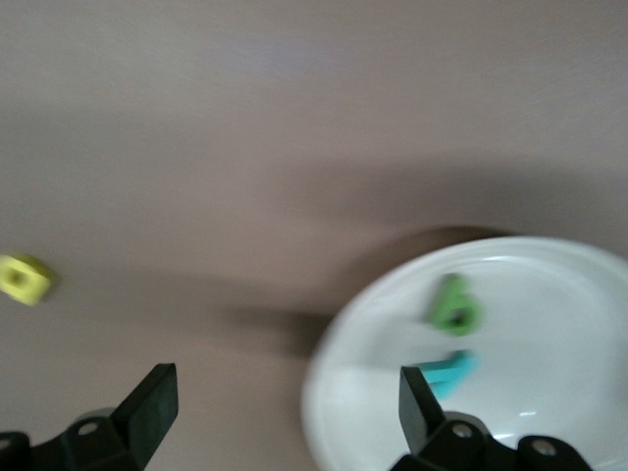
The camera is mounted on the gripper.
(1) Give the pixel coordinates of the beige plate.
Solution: [549, 413]
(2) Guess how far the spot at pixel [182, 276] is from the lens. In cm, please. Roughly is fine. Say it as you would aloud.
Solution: Twenty-two centimetres
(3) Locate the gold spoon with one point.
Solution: Can't see any gold spoon
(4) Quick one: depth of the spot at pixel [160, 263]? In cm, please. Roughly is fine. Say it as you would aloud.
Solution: Twenty-two centimetres
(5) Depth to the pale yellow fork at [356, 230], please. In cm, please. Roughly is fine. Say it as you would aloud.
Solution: No pale yellow fork in view
